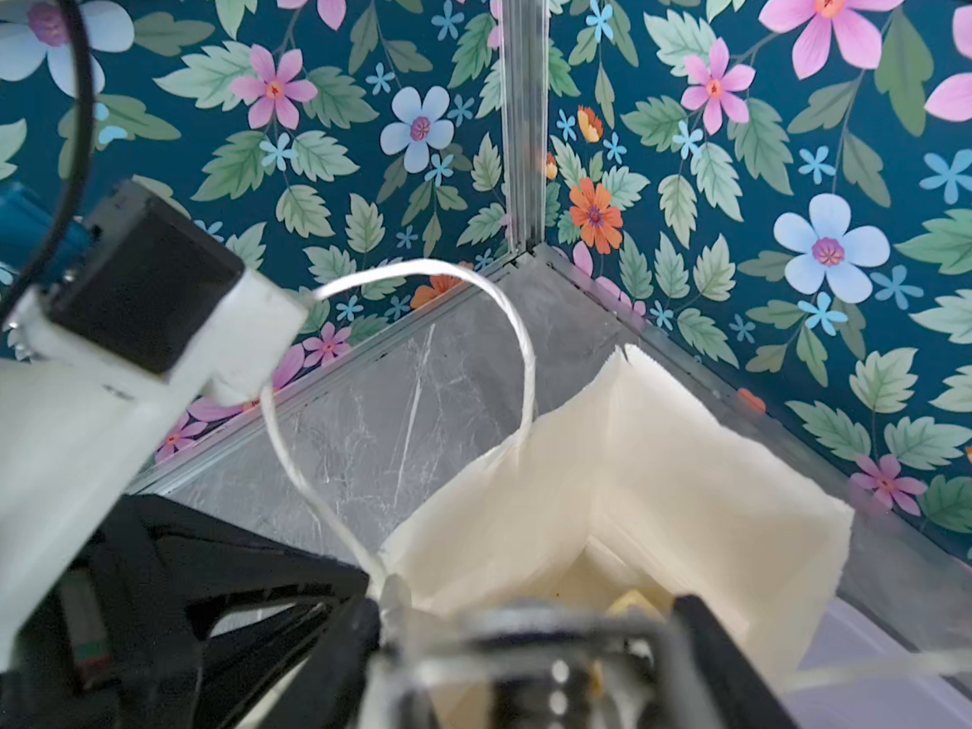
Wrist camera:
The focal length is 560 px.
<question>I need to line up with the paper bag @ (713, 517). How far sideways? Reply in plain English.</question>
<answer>Compared with the fingertips, the paper bag @ (713, 517) sits off to the side by 89 mm to the right.</answer>
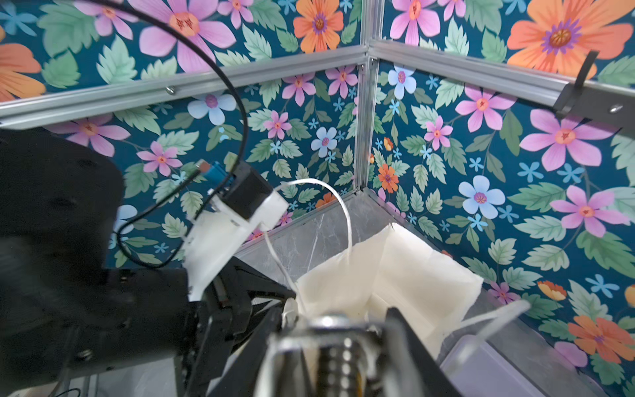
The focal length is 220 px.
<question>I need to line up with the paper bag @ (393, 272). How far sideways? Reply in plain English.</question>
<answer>Compared with the fingertips, the paper bag @ (393, 272) sits off to the side by 89 mm to the right.</answer>
